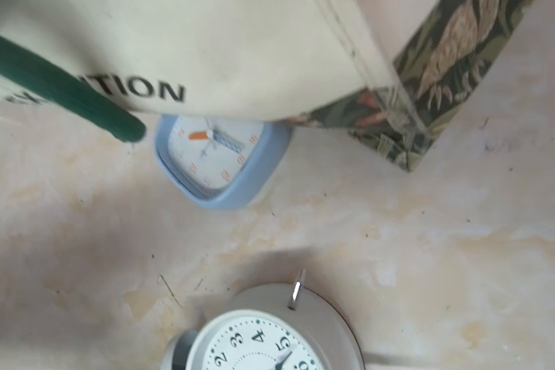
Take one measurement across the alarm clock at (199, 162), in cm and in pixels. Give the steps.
Real span ≈ 9.6 cm
Edges: (157, 160), (275, 167)
Span in pixels = √((275 - 157)² + (167 - 160)²) = 118 px
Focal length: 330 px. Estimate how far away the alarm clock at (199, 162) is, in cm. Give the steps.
Distance = focal length × real span / span in pixels = 330 × 9.6 / 118 = 26.8 cm
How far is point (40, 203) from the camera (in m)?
0.39
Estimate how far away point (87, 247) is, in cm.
35.3
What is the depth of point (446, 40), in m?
0.16
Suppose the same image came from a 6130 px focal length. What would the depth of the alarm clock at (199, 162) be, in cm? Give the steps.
Distance = focal length × real span / span in pixels = 6130 × 9.6 / 118 = 498.7 cm
